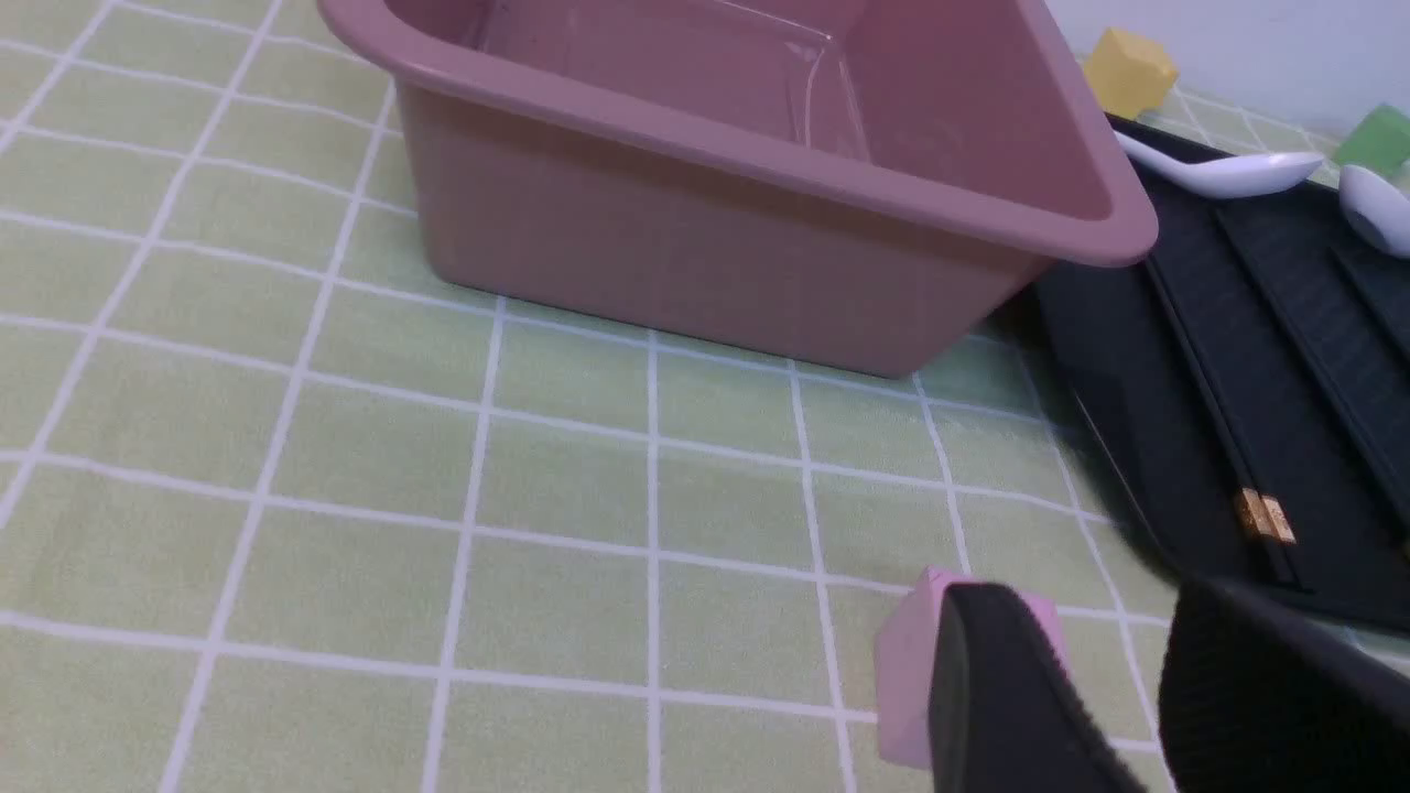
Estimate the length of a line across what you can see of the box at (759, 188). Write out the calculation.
Real size ≈ 20.7 cm
Endpoints: (416, 188), (1142, 188)
Size in pixels = 1142 - 416 = 726 px
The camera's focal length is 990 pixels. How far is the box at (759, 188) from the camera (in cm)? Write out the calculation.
Depth = focal length · real size / size in pixels = 990 · 20.7 / 726 = 28.2 cm
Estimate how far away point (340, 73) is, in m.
0.35
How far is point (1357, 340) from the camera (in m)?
0.46
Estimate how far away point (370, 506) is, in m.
0.24
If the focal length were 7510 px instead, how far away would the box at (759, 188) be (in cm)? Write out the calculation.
Depth = focal length · real size / size in pixels = 7510 · 20.7 / 726 = 214.1 cm
